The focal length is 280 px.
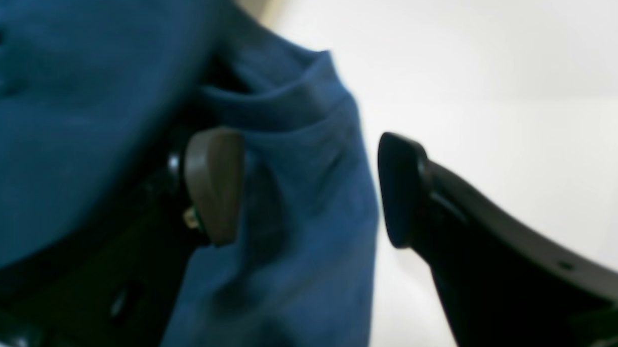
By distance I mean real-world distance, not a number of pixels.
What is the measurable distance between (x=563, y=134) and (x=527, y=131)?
0.02 metres

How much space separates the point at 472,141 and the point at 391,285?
84 millimetres

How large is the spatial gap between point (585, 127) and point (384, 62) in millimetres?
117

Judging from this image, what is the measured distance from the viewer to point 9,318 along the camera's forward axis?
0.04 m

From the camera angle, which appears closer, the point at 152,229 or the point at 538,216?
the point at 152,229

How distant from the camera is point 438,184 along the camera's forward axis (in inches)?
2.94

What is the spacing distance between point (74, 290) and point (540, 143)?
0.19 metres

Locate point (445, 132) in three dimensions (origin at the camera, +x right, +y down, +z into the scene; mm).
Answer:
(70, -21, 140)

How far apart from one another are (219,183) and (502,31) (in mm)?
161

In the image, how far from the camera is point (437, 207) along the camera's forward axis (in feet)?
0.24

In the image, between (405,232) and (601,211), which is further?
(601,211)

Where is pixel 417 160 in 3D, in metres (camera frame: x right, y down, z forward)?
(0.031, -0.004, 0.079)

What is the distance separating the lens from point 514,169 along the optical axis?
0.14 meters

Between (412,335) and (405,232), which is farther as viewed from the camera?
(412,335)

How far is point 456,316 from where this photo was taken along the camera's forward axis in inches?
2.81

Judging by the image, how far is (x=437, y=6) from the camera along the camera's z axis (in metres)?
0.14

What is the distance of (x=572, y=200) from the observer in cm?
14.7

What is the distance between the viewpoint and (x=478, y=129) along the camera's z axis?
14.2 centimetres

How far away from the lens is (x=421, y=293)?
14.0cm

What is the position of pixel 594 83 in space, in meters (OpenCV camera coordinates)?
(0.155, -0.049, 0.147)

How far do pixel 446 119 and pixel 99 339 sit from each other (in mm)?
154
